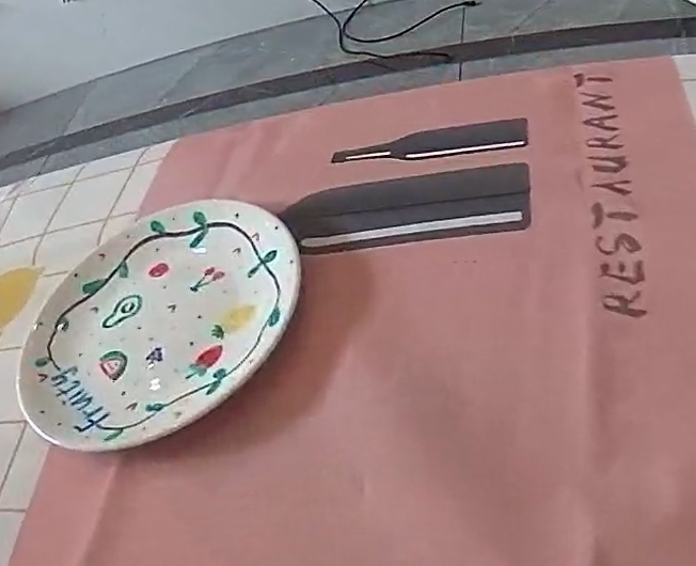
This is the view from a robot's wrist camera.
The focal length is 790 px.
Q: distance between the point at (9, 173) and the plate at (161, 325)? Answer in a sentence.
The 3D distance between the point at (9, 173) and the plate at (161, 325) comes to 1230 millimetres.
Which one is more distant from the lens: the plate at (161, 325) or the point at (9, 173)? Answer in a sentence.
Between the plate at (161, 325) and the point at (9, 173), the object deeper in the scene is the point at (9, 173).
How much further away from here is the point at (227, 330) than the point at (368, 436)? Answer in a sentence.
Measured from the camera, the point at (227, 330) sits behind the point at (368, 436) by 54 millimetres.
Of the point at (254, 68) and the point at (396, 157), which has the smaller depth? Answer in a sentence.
Between the point at (254, 68) and the point at (396, 157), the one closer to the camera is the point at (396, 157).
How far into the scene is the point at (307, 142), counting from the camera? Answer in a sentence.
The point at (307, 142) appears at a camera distance of 414 millimetres.
